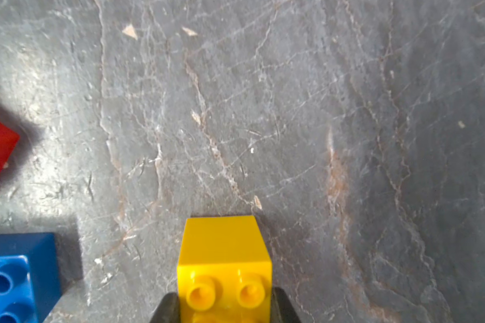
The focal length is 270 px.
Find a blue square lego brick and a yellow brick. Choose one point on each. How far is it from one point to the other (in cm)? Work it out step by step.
Blue square lego brick: at (1, 281), depth ≈ 10.5 cm
Yellow brick: at (223, 269), depth ≈ 8.9 cm
Difference in the image plane ≈ 8.7 cm
Depth difference = 10.5 − 8.9 = 1.6 cm
Total distance = √(difference in the image plane² + depth difference²) = √(8.7² + 1.6²) = 8.8 cm
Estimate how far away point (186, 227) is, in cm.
11.7
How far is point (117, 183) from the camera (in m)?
0.121
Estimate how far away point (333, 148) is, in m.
0.126
